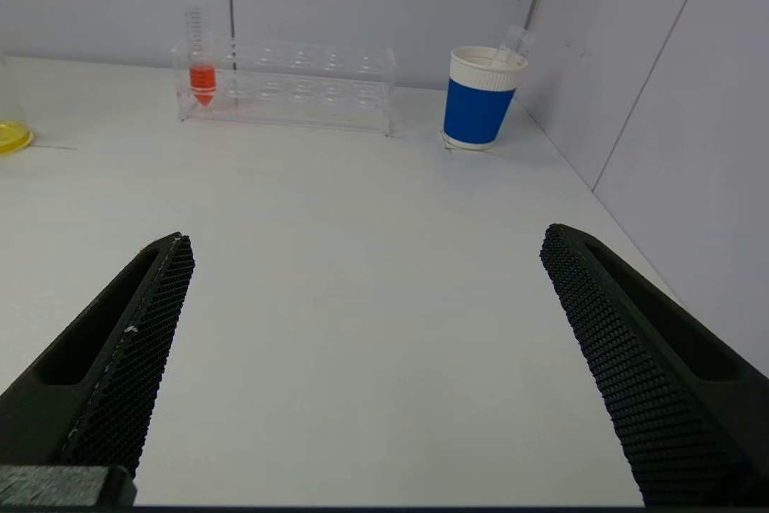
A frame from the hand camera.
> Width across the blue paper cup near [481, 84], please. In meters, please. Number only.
0.062
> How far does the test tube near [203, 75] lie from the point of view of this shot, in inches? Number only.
19.7
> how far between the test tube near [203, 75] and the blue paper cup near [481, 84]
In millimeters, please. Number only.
292
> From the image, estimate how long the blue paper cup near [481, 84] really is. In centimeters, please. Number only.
11.0
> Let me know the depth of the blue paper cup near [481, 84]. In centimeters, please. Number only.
45.7
